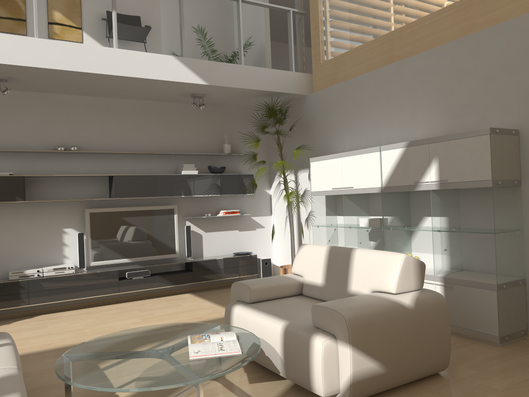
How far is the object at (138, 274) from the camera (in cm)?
598.0
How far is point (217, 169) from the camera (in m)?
6.643
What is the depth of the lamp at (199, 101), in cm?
612.2
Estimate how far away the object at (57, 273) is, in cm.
558.6
